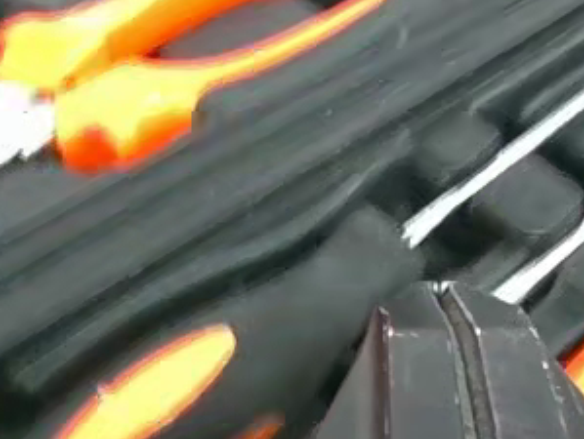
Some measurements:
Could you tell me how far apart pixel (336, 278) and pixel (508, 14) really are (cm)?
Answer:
Somewhere around 9.2 cm.
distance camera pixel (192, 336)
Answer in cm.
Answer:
Roughly 12.0 cm from the viewpoint.
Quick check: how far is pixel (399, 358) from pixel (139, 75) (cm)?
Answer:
10.4 cm
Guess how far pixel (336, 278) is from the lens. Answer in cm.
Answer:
About 13.0 cm from the camera.
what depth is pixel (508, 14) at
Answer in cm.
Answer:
That's 18.3 cm.
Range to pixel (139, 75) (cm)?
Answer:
Looks like 15.6 cm.
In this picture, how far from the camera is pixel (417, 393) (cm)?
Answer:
Roughly 6.5 cm.
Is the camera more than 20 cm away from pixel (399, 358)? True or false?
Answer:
False
